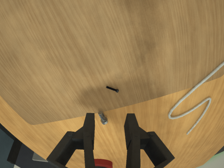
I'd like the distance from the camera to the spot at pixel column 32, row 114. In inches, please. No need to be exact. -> about 9 in
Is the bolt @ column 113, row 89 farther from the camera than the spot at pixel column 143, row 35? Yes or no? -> yes
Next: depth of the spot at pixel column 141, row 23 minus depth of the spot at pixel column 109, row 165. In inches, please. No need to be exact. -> about -9 in
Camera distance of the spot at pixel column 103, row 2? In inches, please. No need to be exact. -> about 5 in
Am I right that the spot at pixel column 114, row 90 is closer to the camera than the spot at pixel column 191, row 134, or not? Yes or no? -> yes
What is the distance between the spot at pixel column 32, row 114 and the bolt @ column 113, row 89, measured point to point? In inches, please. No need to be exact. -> about 7 in
